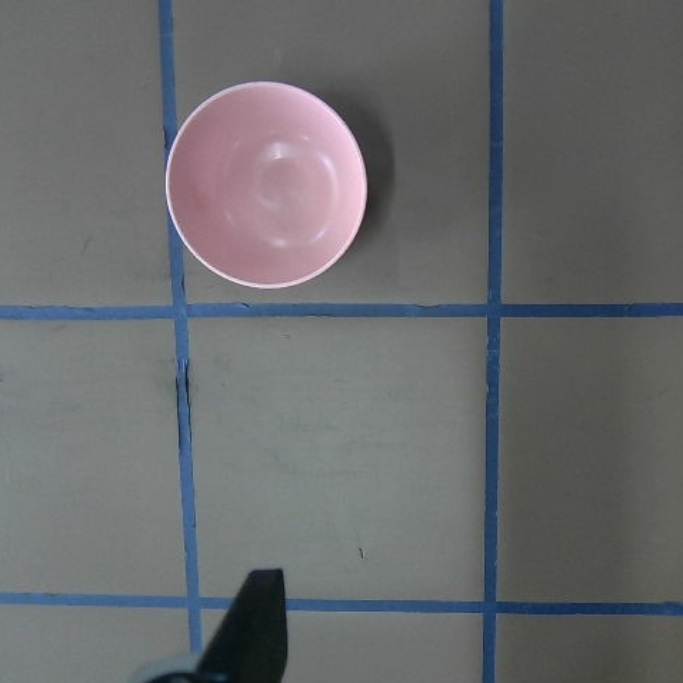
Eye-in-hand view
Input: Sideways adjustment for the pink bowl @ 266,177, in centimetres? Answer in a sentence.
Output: Centering the tool tip on the pink bowl @ 266,177 calls for a sideways translation of 13.3 cm to the left.
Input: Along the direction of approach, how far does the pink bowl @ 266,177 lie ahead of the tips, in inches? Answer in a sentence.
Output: The approach-axis offset between the TCP and the pink bowl @ 266,177 is 13.3 in.
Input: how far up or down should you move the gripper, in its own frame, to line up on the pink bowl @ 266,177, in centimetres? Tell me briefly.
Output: It's 14.5 cm up in the gripper's frame.
